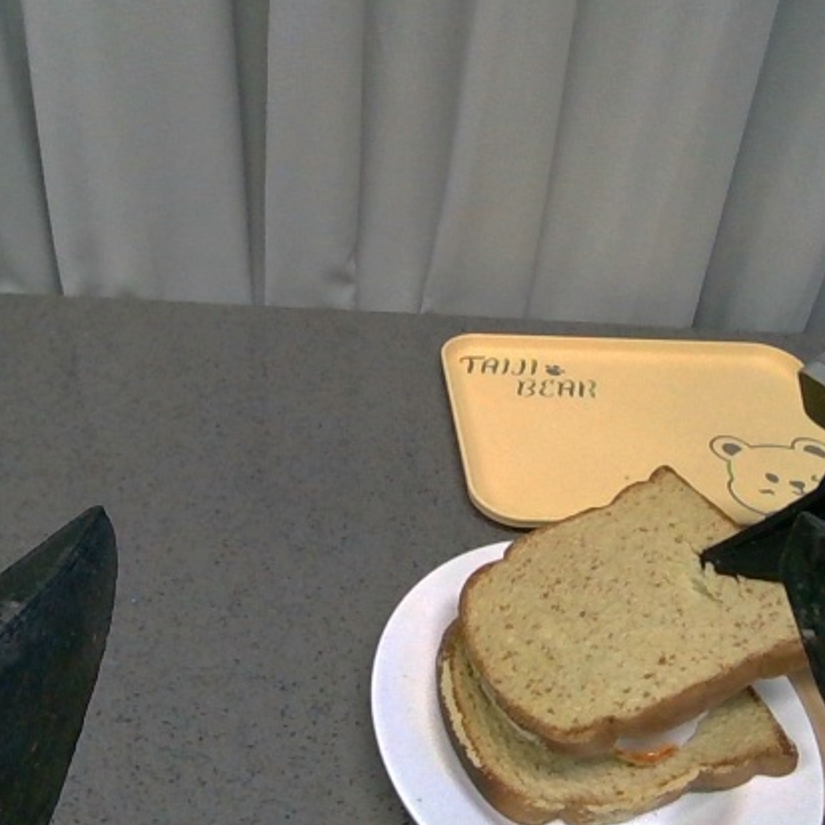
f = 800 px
From the fingertips, the distance to the plate near (768, 818) comes to 0.32 metres.
